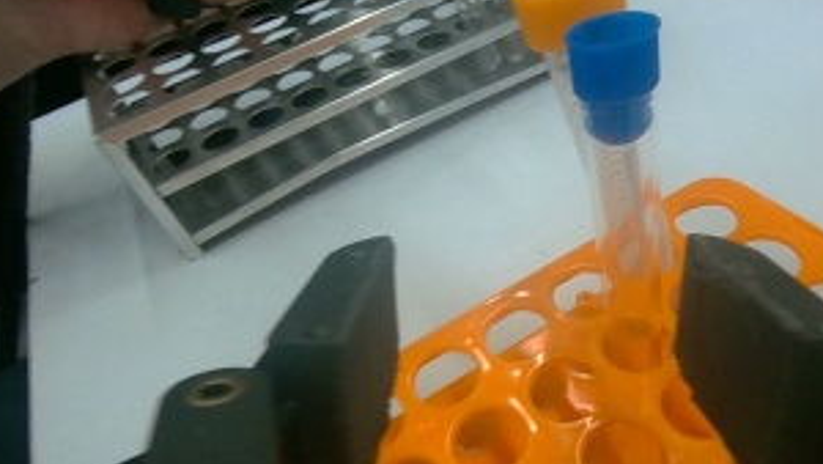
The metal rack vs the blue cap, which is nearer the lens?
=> the blue cap
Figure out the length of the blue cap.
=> roughly 23 millimeters
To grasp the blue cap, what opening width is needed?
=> roughly 14 millimeters
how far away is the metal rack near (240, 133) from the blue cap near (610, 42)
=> roughly 226 millimeters
